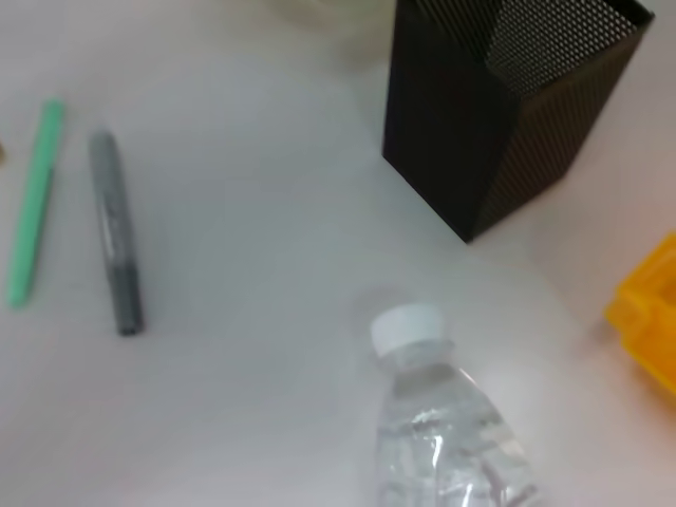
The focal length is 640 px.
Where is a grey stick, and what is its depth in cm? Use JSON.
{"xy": [115, 243], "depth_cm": 31.2}
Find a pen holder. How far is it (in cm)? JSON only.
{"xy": [507, 95], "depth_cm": 22.9}
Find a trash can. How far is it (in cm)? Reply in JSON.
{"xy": [651, 307], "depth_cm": 24.1}
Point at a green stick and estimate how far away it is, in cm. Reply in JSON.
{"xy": [32, 201], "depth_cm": 32.4}
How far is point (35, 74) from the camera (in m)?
0.375
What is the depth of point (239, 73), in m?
0.375
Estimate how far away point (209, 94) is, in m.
0.368
